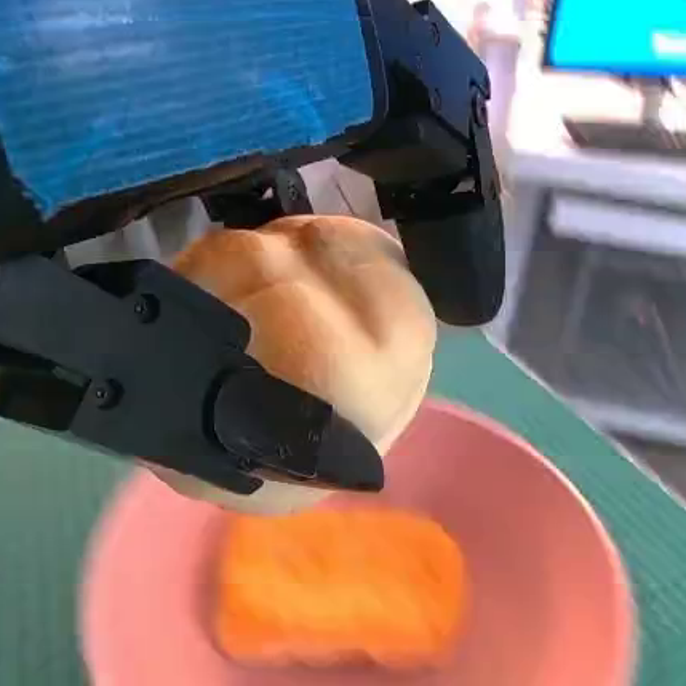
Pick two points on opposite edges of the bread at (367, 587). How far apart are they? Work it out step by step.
Actual size ≈ 10.7 cm
Edge pixels: (217, 584), (468, 590)
Size in pixels = √((468 − 217)² + (590 − 584)²) = 251 px
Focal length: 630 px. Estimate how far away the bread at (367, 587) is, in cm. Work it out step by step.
Distance = focal length × actual size / size in pixels = 630 × 10.7 / 251 = 26.9 cm
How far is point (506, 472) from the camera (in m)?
0.311
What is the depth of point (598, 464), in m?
0.429
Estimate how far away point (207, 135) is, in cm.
6.3
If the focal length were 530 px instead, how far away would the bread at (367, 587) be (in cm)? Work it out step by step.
Distance = focal length × actual size / size in pixels = 530 × 10.7 / 251 = 22.6 cm
